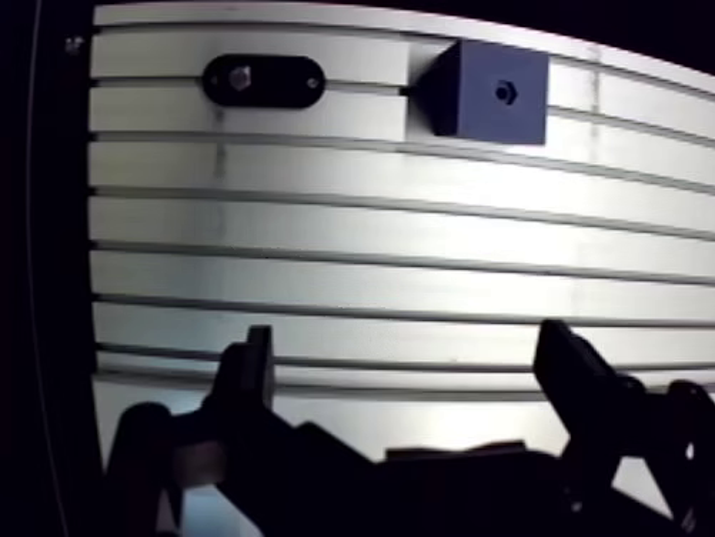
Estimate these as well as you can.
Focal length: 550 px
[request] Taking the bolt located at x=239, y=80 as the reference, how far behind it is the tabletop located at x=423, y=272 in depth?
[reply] It's 6.5cm deeper.
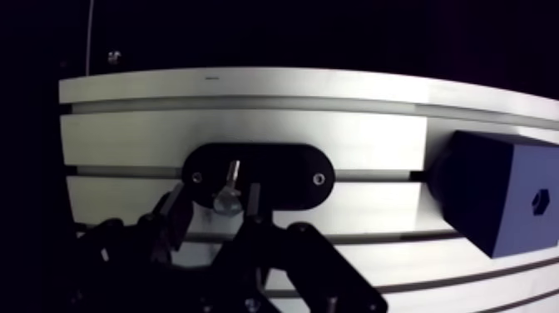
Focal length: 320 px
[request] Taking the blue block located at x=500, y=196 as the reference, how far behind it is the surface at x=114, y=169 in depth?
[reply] It's 6.7cm deeper.
